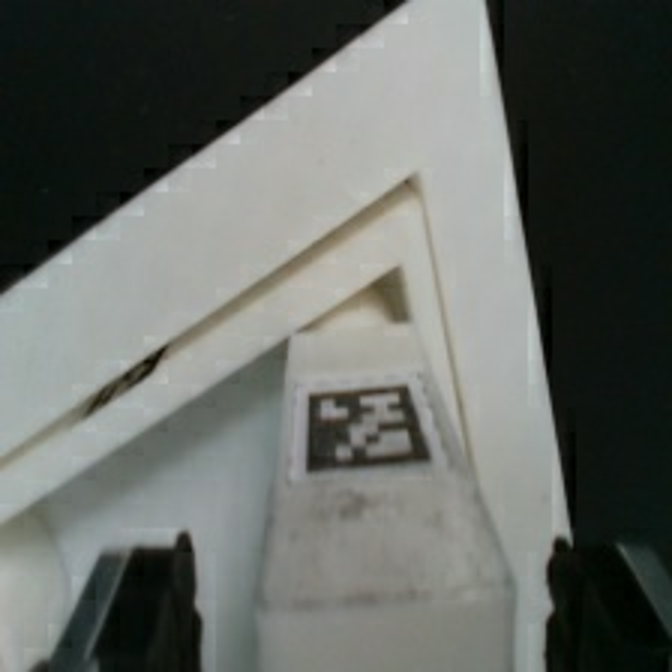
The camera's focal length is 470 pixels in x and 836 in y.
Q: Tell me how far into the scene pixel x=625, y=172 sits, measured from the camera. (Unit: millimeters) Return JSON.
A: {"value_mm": 139}
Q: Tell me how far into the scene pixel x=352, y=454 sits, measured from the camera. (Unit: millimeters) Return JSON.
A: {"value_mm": 83}
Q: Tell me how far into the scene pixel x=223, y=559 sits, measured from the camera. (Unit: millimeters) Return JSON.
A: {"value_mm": 154}
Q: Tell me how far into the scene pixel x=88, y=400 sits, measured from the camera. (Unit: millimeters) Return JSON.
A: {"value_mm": 118}
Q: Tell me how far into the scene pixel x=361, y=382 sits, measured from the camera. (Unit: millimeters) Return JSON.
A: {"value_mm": 101}
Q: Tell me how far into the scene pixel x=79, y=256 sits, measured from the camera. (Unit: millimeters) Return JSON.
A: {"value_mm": 110}
